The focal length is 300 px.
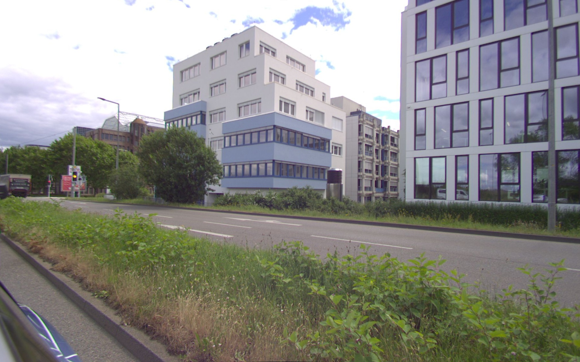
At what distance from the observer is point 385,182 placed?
70134 mm

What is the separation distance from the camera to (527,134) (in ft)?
59.3

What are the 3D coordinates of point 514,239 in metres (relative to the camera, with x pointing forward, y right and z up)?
(8.31, 6.32, -1.60)

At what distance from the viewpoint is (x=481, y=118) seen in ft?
64.7

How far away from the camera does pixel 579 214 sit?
15609 millimetres

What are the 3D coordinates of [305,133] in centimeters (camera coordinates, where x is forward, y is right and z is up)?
(3643, 238, 549)

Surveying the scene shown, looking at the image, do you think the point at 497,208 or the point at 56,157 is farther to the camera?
the point at 56,157

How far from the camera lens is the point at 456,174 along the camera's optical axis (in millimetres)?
20446

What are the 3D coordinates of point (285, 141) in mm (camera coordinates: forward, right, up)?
(37792, -70, 4638)

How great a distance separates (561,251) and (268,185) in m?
27.0

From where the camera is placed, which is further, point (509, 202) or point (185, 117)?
point (185, 117)

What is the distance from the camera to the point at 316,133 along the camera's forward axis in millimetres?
38178

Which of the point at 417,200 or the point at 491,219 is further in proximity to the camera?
the point at 417,200

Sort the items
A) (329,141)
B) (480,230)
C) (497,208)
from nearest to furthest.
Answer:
1. (480,230)
2. (497,208)
3. (329,141)

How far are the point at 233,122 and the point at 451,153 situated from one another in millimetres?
24436

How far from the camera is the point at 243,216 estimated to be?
1542 centimetres

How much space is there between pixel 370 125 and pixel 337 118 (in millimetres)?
21638

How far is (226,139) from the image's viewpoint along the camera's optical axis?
3813 cm

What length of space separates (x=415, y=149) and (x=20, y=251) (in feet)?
72.9

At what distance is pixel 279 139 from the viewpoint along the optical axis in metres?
38.6

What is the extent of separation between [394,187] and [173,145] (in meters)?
63.7

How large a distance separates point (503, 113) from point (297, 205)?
14.5 meters

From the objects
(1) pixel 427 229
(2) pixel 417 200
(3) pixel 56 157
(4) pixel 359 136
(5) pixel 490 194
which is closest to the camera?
(1) pixel 427 229
